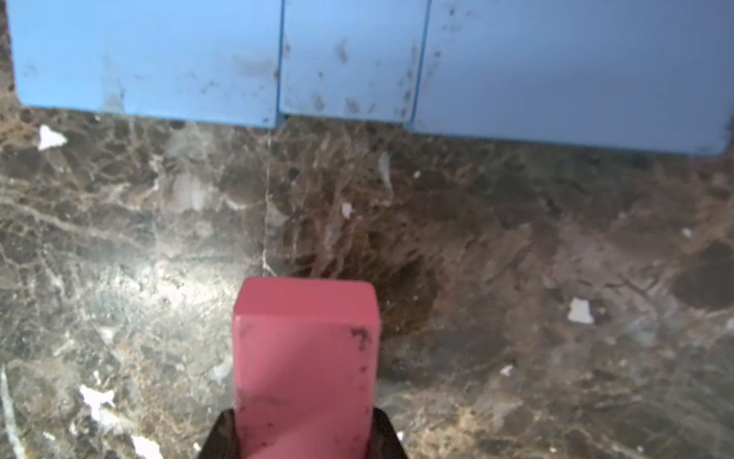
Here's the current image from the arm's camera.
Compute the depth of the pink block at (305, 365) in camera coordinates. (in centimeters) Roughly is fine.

It's 7 cm away.

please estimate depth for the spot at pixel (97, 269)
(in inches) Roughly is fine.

About 4 in.

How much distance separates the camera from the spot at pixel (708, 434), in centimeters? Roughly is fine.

I'd estimate 13 cm.

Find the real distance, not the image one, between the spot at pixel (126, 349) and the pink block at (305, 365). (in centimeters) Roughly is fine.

That's roughly 7 cm.

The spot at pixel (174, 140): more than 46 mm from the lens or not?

yep

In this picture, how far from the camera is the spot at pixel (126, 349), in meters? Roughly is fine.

Close to 0.11 m.

